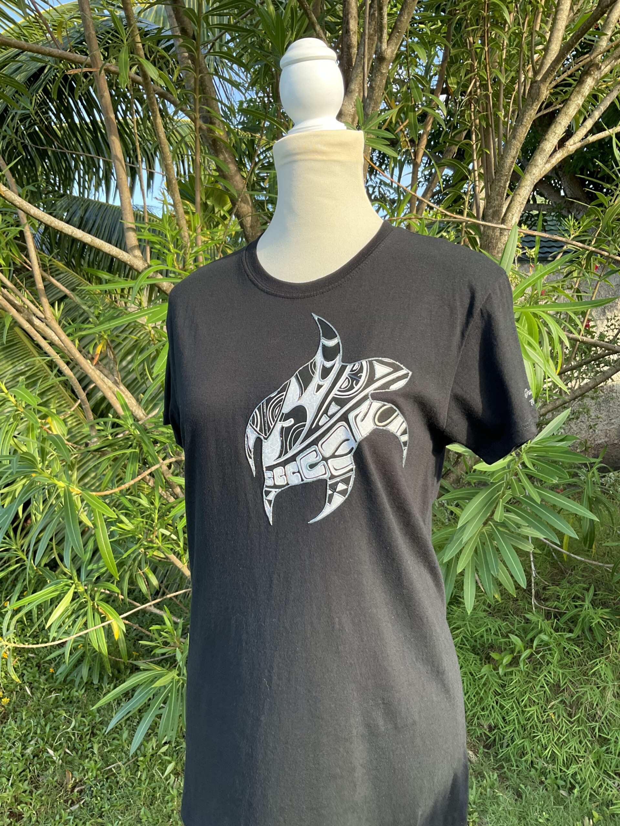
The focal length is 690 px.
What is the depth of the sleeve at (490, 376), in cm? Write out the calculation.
Opposite edges: (504, 273), (478, 456)
True size ~ 21.2 cm
Size in the image = sqrt((504 - 478)**2 + (456 - 273)**2) = 185 px
Distance from the camera = focal length * true size / size in the image = 690 * 21.2 / 185 = 79.1 cm
